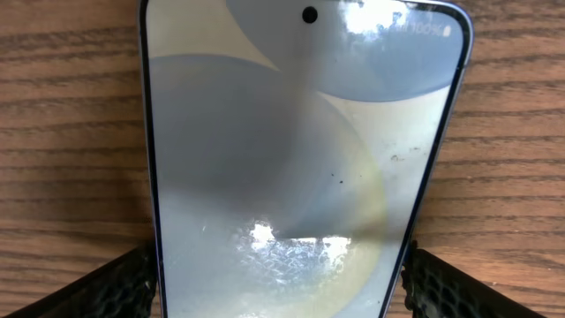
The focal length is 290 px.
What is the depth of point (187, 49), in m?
0.065
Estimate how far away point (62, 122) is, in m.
0.080
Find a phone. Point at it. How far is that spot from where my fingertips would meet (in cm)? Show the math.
Where the fingertips would meet: at (280, 261), depth ≈ 9.5 cm
Phone: at (301, 88), depth ≈ 6.8 cm
Forward = object depth − fingertip depth = 6.8 − 9.5 = -2.7 cm
Right of the fingertips ≈ 0.5 cm
Down from the fingertips ≈ -5.0 cm
Total distance = √(forward² + right² + down²) = √((-2.7)² + 0.5² + (-5.0)²) = 5.7 cm
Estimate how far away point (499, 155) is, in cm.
8.6
